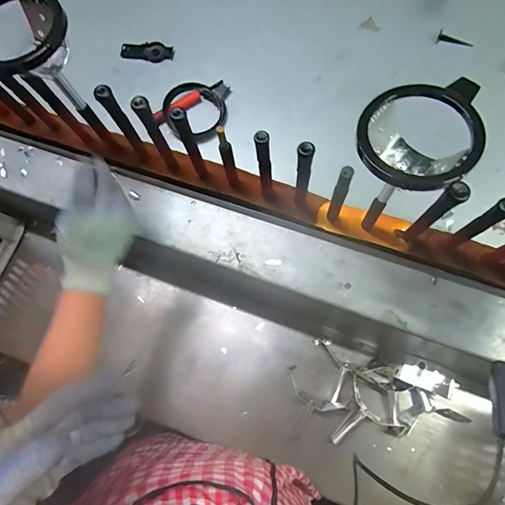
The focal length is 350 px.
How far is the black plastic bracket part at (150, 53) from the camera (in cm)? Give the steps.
Opposite edges: (120, 52), (174, 52)
True span ≈ 9.7 cm
Span in the image = 174 - 120 = 54 px
Distance = focal length * true span / span in the image = 350 * 9.7 / 54 = 62.9 cm
